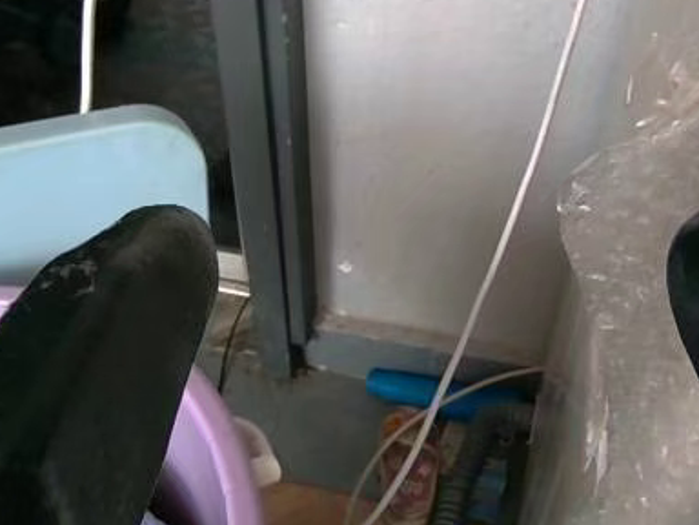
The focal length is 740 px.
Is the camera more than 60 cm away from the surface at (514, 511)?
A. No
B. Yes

B

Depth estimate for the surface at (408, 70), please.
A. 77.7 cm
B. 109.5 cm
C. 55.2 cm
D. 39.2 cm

A

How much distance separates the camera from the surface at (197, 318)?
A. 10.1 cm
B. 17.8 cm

A

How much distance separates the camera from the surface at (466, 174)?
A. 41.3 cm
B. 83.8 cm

B

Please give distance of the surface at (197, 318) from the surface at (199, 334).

0.4 cm

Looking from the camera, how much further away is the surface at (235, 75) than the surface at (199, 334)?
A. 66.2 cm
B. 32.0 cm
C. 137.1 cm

A

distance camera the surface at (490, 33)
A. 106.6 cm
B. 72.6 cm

B

